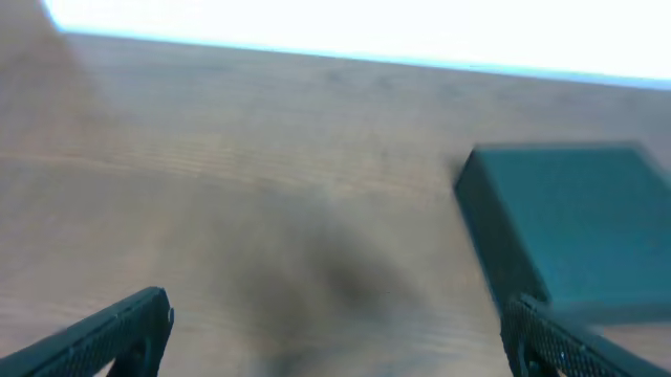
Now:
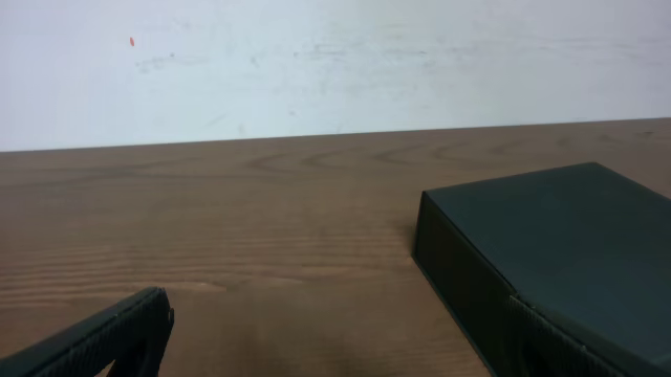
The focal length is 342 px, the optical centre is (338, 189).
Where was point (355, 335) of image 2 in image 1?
[399, 237]
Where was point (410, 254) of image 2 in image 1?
[451, 185]
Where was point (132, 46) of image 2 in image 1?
out of view
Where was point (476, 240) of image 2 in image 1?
[506, 192]
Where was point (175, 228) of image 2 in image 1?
[268, 129]
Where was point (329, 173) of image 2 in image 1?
[397, 98]
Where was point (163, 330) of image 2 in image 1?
on the gripper
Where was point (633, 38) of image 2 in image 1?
out of view
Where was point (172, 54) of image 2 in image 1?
out of view
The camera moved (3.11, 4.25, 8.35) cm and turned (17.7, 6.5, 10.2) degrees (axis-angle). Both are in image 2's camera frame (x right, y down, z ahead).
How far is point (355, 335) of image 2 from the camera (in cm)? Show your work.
Same point in image 1: (399, 237)
Lens distortion: small
With the camera's turn undone = (399, 237) rotated by (-17.7, -6.5, -10.2) degrees = (381, 342)
Parallax in x = 381 - 355 = 26 px
Pixels from centre = 381 - 338 = 43 px
Depth = (focal length · move right - pixels from centre · move ahead) / parallax = (342 · 3.11 - 43 · 8.35) / 26 = (1063.62 - 359.05) / 26 = 704.57 / 26 = 27.1 cm
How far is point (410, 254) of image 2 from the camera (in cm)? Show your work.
Same point in image 1: (451, 185)
Lens distortion: small
With the camera's turn undone = (451, 185) rotated by (-17.7, -6.5, -10.2) degrees = (420, 275)
Parallax in y = 275 - 254 = 21 px
Pixels from centre = 275 - 189 = 86 px
Depth = (focal length · move down - pixels from centre · move ahead) / parallax = (342 · 4.25 - 86 · 8.35) / 21 = (1453.5 - 718.1) / 21 = 735.4 / 21 = 35.0 cm
